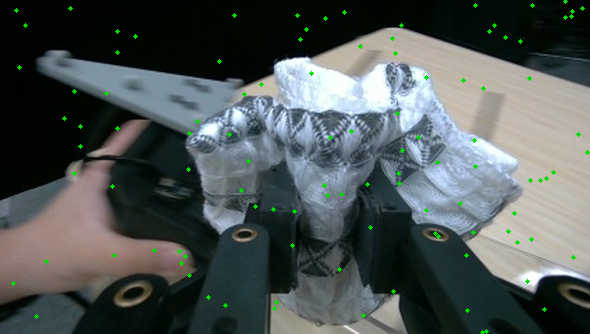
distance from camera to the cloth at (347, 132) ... 0.073 m.
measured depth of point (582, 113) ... 0.360 m.
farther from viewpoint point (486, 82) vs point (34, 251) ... Point (486, 82).
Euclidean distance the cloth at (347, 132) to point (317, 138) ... 0.007 m.
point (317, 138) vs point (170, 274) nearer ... Point (317, 138).
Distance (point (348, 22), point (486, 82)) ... 1.083 m.
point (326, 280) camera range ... 0.088 m.
